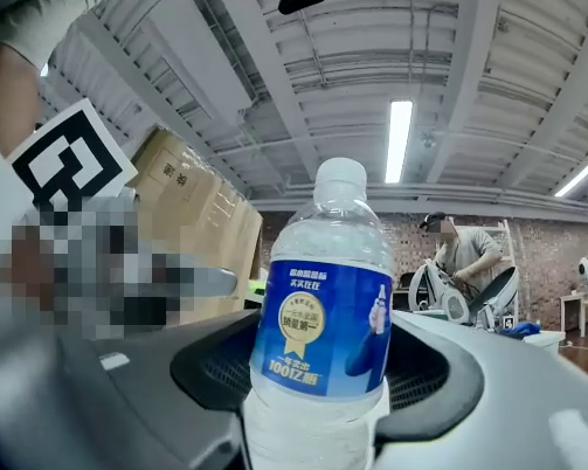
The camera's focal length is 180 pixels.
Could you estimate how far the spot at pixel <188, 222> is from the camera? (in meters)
The camera is 0.238 m from the spot at pixel <188, 222>.

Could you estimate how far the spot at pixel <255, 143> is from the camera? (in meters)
The camera is 2.350 m from the spot at pixel <255, 143>.

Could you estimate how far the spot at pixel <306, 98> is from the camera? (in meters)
The camera is 1.795 m from the spot at pixel <306, 98>.

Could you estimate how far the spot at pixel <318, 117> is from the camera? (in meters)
The camera is 2.020 m from the spot at pixel <318, 117>.

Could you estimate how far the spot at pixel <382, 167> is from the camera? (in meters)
The camera is 2.569 m from the spot at pixel <382, 167>.

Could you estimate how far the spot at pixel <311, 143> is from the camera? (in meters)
The camera is 2.409 m from the spot at pixel <311, 143>.

